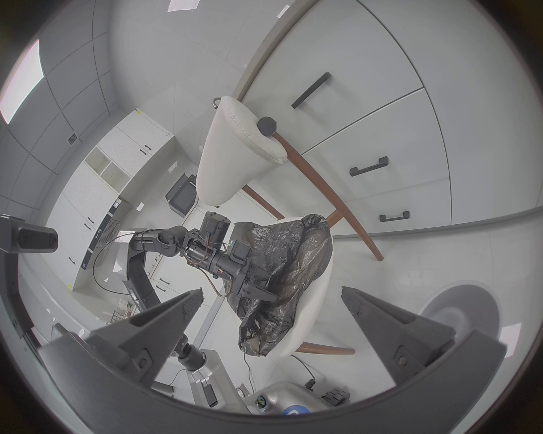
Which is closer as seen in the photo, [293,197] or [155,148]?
[293,197]

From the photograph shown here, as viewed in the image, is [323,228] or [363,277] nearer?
[323,228]

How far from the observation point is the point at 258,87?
10.40 inches

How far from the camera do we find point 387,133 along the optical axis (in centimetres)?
22.4

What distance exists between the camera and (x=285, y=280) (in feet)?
1.030

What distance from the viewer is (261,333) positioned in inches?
9.84

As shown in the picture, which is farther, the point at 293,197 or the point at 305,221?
the point at 293,197

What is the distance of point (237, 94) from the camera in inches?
10.88

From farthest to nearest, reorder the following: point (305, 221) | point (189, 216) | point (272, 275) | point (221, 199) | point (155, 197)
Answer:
point (155, 197) → point (189, 216) → point (221, 199) → point (305, 221) → point (272, 275)

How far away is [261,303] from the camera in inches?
11.51

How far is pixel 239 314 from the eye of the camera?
1.029 ft

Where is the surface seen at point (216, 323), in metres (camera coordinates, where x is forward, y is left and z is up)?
(1.224, 0.544, -1.062)

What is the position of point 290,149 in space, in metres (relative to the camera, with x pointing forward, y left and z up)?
(0.299, -0.043, 0.149)

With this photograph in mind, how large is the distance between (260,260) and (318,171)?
311 mm

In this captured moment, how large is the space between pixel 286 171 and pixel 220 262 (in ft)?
1.132

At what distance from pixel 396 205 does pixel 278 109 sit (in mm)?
424

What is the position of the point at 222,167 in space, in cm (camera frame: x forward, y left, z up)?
(41.5, 14.5, 15.1)

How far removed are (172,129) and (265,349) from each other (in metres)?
2.021

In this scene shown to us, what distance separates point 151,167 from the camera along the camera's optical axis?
4.675 ft

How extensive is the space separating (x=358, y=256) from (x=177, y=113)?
186.1 cm

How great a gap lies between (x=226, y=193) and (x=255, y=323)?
420 mm

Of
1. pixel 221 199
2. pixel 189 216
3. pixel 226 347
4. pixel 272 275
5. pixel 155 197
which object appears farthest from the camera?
pixel 155 197

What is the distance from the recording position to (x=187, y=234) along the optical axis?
0.279 meters
